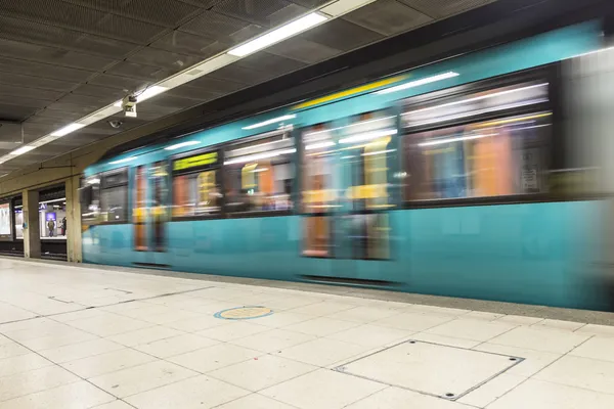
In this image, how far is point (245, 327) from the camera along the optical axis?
469 centimetres

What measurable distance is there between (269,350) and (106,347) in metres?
1.49

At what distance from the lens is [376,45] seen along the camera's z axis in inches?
321

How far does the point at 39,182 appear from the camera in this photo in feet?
62.1

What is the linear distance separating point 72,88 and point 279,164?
4.23 metres

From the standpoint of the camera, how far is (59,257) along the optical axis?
19.0m

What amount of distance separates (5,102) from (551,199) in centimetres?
960

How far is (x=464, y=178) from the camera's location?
16.2 ft

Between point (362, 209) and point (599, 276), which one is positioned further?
point (362, 209)

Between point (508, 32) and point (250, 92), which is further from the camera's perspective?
point (250, 92)

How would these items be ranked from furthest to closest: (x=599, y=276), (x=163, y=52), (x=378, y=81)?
(x=163, y=52)
(x=378, y=81)
(x=599, y=276)

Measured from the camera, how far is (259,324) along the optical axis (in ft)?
15.7

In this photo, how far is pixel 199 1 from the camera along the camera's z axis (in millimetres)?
5215

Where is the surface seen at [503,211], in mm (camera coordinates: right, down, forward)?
(1897, 64, 4605)

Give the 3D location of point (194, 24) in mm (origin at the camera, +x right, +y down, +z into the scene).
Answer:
(-1366, -2201, 5828)

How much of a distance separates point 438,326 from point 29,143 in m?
12.8

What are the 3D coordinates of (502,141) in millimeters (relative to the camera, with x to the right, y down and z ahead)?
(1903, -611, 4645)

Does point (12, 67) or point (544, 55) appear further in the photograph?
point (12, 67)

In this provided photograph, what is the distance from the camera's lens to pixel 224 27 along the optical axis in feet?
19.5

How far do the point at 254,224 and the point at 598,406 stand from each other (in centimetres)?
547

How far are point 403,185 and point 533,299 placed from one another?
1.79 metres

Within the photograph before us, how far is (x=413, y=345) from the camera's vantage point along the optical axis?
3.84 meters

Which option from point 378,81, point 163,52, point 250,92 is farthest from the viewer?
point 250,92
